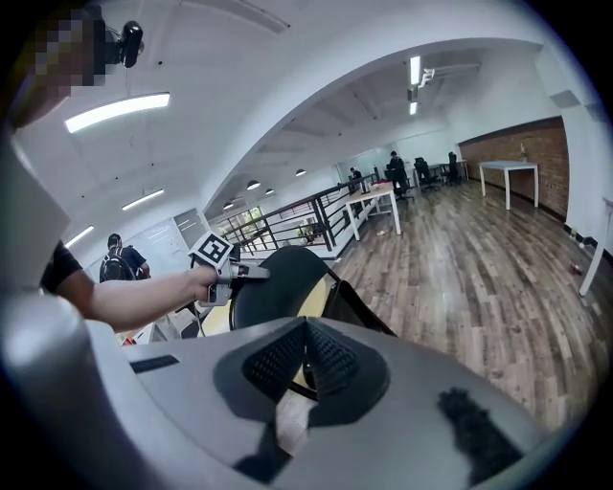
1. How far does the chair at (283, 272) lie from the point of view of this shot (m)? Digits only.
0.43
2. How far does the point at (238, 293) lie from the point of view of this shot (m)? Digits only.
0.31
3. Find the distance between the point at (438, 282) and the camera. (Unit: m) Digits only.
1.02
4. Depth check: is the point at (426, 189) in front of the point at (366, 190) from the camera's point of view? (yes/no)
No.
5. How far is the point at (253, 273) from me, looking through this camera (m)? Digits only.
0.34
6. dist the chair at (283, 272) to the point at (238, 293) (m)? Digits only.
0.15
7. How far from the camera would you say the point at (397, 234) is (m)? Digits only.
2.12
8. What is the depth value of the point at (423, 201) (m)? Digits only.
3.06
